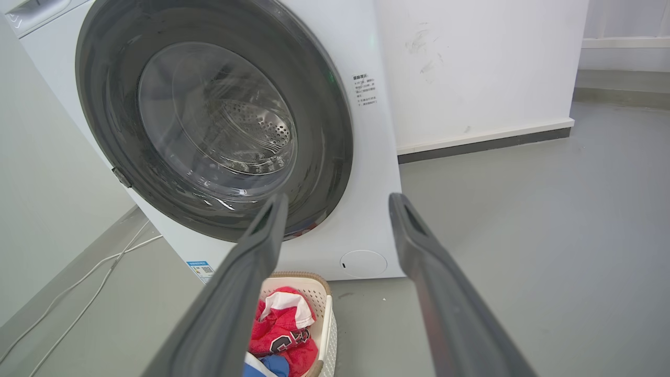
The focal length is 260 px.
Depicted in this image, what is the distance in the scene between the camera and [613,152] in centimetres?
84.3

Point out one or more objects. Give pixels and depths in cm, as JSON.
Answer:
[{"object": "door", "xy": [110, 88], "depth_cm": 42.3}]

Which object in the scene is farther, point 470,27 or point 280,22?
point 470,27

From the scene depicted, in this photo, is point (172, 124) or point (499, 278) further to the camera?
point (499, 278)

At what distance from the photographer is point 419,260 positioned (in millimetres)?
80

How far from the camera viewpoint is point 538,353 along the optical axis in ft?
1.524

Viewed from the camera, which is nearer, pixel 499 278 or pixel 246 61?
pixel 246 61

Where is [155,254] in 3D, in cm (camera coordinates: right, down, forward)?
(-72.7, 28.4, 104.2)

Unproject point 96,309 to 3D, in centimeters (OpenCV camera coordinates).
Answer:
(-82.7, 43.7, 86.5)

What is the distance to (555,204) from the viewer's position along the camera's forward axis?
0.738 meters

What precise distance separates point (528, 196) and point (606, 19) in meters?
1.105

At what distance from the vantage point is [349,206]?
20.65 inches

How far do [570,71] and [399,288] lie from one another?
95.4 centimetres

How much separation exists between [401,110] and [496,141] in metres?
0.404

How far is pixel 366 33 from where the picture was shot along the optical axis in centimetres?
34.8

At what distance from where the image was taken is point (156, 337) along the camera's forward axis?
702mm

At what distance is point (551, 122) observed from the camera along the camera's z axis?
3.139 ft

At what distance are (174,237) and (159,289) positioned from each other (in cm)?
36.4
